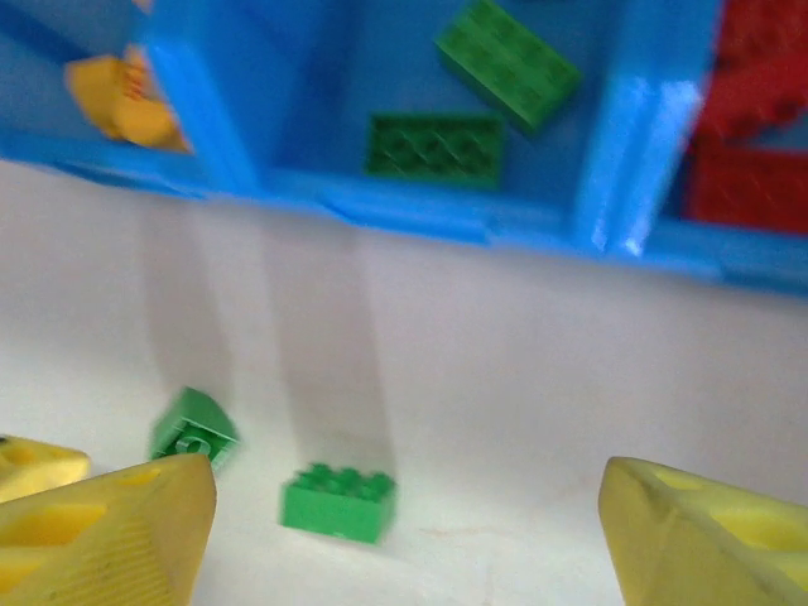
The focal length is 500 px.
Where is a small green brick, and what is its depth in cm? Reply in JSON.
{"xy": [433, 148], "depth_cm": 23.3}
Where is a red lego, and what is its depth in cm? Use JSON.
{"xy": [759, 95], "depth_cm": 19.6}
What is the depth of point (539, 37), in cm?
24.2
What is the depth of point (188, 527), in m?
0.085
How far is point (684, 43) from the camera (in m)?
0.126
